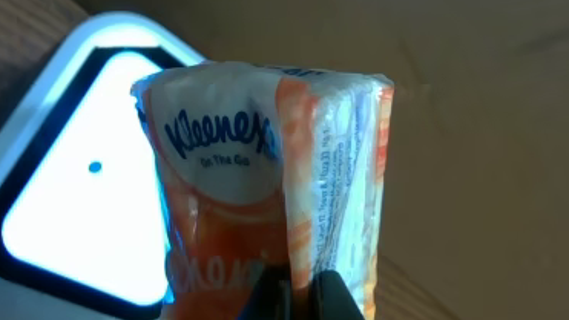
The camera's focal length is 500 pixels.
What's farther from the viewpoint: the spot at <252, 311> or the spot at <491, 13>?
the spot at <491, 13>

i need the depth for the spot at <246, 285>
9.7 centimeters

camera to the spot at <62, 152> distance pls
15.8 centimeters

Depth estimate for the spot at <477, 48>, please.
21.8 centimeters

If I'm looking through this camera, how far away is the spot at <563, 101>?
22.8 centimeters

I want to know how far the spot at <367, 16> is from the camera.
22.1 centimeters

